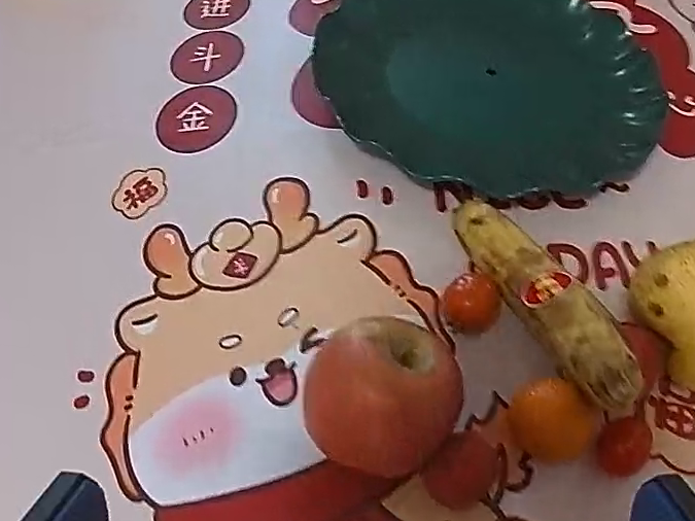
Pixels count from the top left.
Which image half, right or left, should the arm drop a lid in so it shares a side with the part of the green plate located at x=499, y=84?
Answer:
Right.
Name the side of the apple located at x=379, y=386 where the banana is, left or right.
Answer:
Right.
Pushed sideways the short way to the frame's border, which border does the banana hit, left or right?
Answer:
Right.
